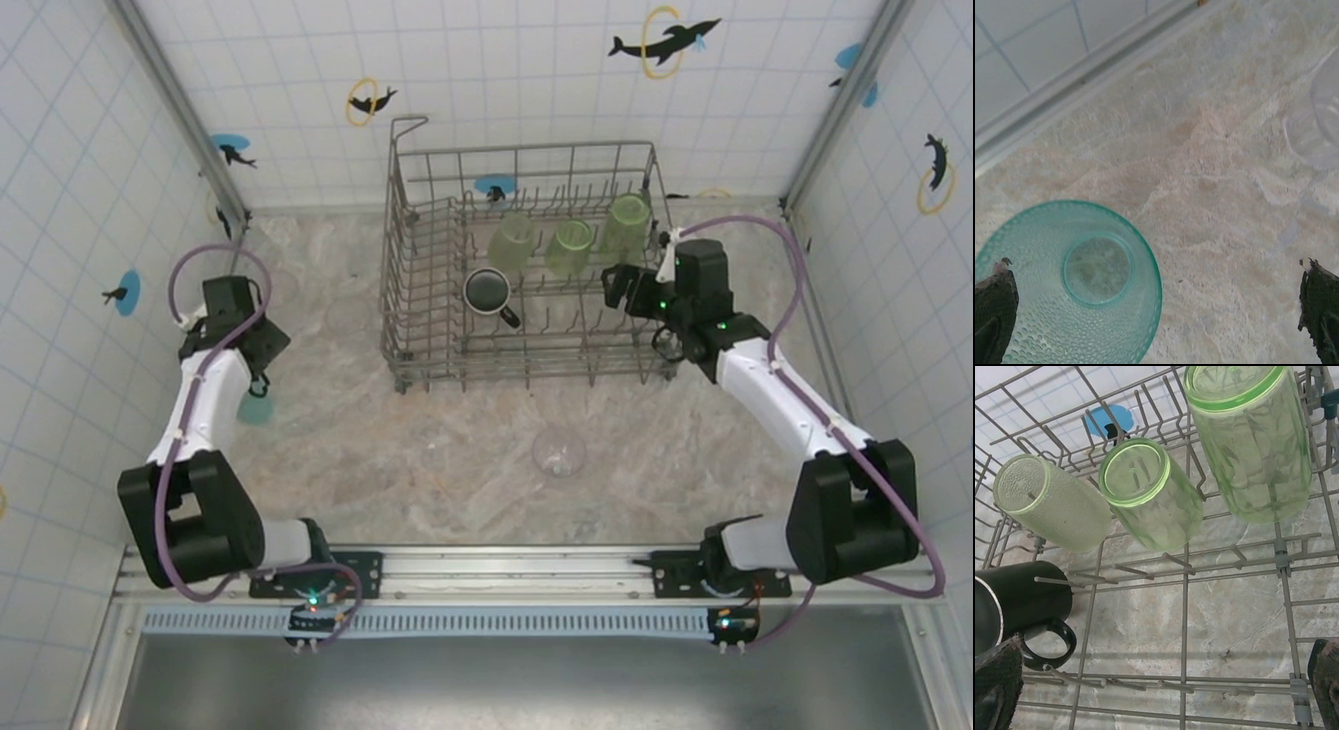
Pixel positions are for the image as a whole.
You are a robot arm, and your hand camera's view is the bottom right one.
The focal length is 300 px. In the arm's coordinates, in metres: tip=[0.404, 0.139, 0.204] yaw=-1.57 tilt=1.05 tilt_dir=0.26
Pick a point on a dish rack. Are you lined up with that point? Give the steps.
Dish rack: pixel (1185, 616)
Where the gripper would land, going straight down: (1262, 698)
Offset right in the picture ~ -0.062 m
Offset up in the picture ~ 0.076 m
Picture right, in the arm's axes = (cos(yaw), sin(yaw)) = (cos(-1.57), sin(-1.57)) = (0.001, -1.000)
Picture up, in the arm's axes = (-sin(yaw), cos(yaw)) = (1.000, 0.001)
Move = offset right * picture right + offset up * picture up = -0.062 * (0.001, -1.000) + 0.076 * (1.000, 0.001) = (0.076, 0.062) m
Goal = tip + move = (0.404, 0.139) + (0.076, 0.062) = (0.480, 0.201) m
Distance to move = sqrt(0.076**2 + 0.062**2) = 0.098 m
Lined up (within 0.02 m)? 0.098 >= 0.02, so no
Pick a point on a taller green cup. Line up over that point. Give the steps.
Taller green cup: pixel (1250, 442)
Where the gripper would land, going straight down: (1262, 698)
Offset right in the picture ~ 0.039 m (measured in the arm's xy plane; from this camera angle, the point appears left of the landing spot)
Offset up in the picture ~ 0.130 m
Picture right, in the arm's axes = (cos(yaw), sin(yaw)) = (cos(-1.57), sin(-1.57)) = (0.001, -1.000)
Picture up, in the arm's axes = (-sin(yaw), cos(yaw)) = (1.000, 0.001)
Move = offset right * picture right + offset up * picture up = 0.039 * (0.001, -1.000) + 0.130 * (1.000, 0.001) = (0.130, -0.039) m
Goal = tip + move = (0.404, 0.139) + (0.130, -0.039) = (0.534, 0.100) m
Distance to move = sqrt(0.130**2 + (-0.039)**2) = 0.136 m
Lined up to begin with (within 0.02 m)? 0.136 >= 0.02, so no
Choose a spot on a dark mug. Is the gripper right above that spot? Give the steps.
Dark mug: pixel (996, 605)
Where the gripper would land, going straight down: (1262, 698)
Offset right in the picture ~ -0.191 m
Offset up in the picture ~ 0.070 m
Picture right, in the arm's axes = (cos(yaw), sin(yaw)) = (cos(-1.57), sin(-1.57)) = (0.001, -1.000)
Picture up, in the arm's axes = (-sin(yaw), cos(yaw)) = (1.000, 0.001)
Move = offset right * picture right + offset up * picture up = -0.191 * (0.001, -1.000) + 0.070 * (1.000, 0.001) = (0.070, 0.191) m
Goal = tip + move = (0.404, 0.139) + (0.070, 0.191) = (0.474, 0.330) m
Distance to move = sqrt(0.070**2 + 0.191**2) = 0.203 m
Lined up (within 0.02 m)? 0.203 >= 0.02, so no
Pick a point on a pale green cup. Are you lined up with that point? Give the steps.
Pale green cup: pixel (1053, 502)
Where the gripper would land, going straight down: (1262, 698)
Offset right in the picture ~ -0.134 m
Offset up in the picture ~ 0.153 m
Picture right, in the arm's axes = (cos(yaw), sin(yaw)) = (cos(-1.57), sin(-1.57)) = (0.001, -1.000)
Picture up, in the arm's axes = (-sin(yaw), cos(yaw)) = (1.000, 0.001)
Move = offset right * picture right + offset up * picture up = -0.134 * (0.001, -1.000) + 0.153 * (1.000, 0.001) = (0.153, 0.134) m
Goal = tip + move = (0.404, 0.139) + (0.153, 0.134) = (0.557, 0.273) m
Distance to move = sqrt(0.153**2 + 0.134**2) = 0.203 m
Lined up (within 0.02 m)? 0.203 >= 0.02, so no
